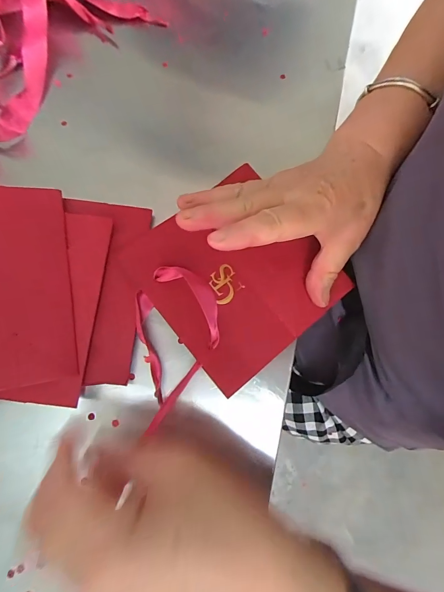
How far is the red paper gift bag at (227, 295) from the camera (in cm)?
24.0
